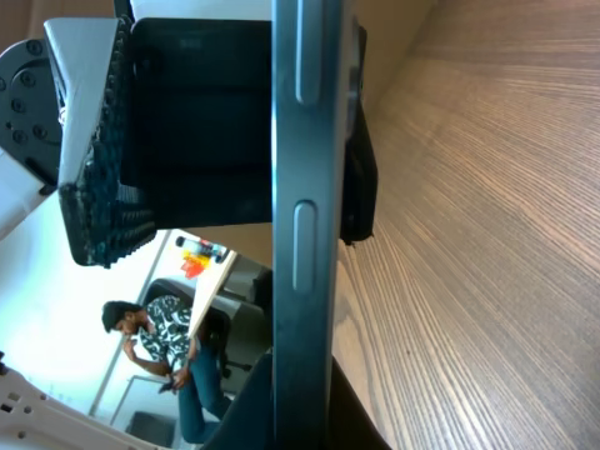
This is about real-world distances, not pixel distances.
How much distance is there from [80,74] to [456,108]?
48.6 centimetres

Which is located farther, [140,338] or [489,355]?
[140,338]

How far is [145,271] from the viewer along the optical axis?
251.1 cm

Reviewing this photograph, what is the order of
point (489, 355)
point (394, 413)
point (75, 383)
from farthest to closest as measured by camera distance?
point (75, 383) → point (394, 413) → point (489, 355)

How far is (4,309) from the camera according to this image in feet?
8.228

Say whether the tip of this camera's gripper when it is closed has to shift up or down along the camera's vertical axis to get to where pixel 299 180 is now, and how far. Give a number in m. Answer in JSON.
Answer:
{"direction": "up", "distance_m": 0.040}

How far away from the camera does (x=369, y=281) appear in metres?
0.527

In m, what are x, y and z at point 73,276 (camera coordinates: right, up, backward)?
(-1.411, -0.322, -2.508)

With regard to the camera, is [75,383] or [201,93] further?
[75,383]

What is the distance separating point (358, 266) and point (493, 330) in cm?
25.4

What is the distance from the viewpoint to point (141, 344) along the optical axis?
2.436m

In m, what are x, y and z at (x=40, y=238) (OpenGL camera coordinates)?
(-1.596, -0.080, -2.478)

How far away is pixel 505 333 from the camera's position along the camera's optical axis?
31.3 centimetres

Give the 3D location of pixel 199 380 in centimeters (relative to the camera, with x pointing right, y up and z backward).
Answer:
(-53.7, -83.1, -216.0)

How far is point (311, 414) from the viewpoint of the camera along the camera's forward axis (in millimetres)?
62

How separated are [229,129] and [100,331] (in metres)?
2.860

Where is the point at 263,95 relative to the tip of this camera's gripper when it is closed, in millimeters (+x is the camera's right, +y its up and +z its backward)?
(-12, 78, -42)

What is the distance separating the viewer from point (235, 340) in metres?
2.375

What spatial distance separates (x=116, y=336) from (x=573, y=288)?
9.218 feet

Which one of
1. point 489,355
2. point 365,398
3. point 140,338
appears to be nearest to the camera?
point 489,355

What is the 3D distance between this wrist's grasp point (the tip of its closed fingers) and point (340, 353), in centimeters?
44.8

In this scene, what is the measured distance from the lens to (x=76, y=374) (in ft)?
8.738

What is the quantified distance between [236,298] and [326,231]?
2.365m

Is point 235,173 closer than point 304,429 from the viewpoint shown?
No

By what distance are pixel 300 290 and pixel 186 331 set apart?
7.912 ft

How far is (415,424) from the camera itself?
35.9 cm

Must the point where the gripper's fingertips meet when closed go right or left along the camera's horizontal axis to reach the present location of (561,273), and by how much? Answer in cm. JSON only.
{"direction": "right", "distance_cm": 18.9}
